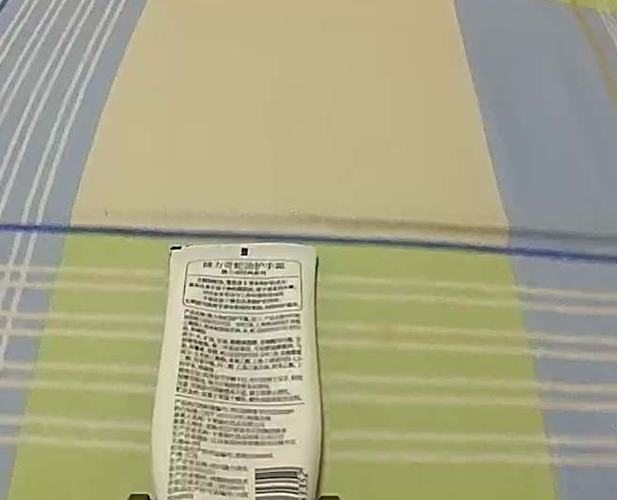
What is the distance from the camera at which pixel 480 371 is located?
199 millimetres

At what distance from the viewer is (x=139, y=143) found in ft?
0.82

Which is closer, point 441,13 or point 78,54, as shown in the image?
point 78,54

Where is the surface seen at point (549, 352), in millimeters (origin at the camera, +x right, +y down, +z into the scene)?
(75, 30, 206)

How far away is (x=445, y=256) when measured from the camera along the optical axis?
22.6 centimetres

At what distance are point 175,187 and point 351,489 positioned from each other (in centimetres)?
11.9

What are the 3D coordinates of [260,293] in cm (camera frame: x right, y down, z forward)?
(-1.4, 1.2, 19.8)

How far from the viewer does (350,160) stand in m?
0.25

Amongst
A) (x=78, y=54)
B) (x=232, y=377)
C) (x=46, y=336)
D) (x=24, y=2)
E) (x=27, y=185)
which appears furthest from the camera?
(x=24, y=2)

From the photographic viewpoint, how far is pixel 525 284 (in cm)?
22.1

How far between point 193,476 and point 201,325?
4.7 cm

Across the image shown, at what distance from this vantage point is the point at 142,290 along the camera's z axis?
208mm

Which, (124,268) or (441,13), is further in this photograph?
(441,13)

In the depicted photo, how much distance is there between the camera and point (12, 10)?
0.30 meters

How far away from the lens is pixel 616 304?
0.22 meters

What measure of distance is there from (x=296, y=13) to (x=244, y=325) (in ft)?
0.59

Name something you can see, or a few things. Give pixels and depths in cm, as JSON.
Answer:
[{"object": "checked tablecloth", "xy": [293, 76], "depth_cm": 28.0}, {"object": "white tube", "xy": [238, 386], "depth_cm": 17.3}]

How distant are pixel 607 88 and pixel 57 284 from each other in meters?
0.25
